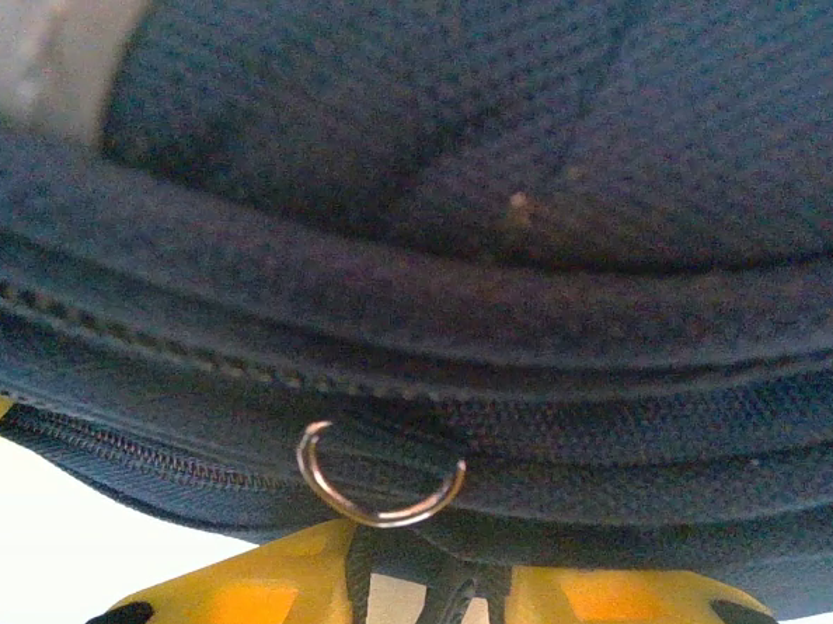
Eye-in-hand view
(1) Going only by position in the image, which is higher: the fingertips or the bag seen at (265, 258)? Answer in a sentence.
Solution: In the image, the bag seen at (265, 258) appears higher than the fingertips.
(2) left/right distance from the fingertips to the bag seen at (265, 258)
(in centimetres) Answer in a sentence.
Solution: The left/right gap between the gripper fingers and the bag measures 1.6 cm left.
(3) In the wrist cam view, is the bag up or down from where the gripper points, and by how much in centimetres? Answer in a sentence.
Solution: Seen from the wrist camera, the bag sits off the gripper axis vertically, at 5.6 cm up.
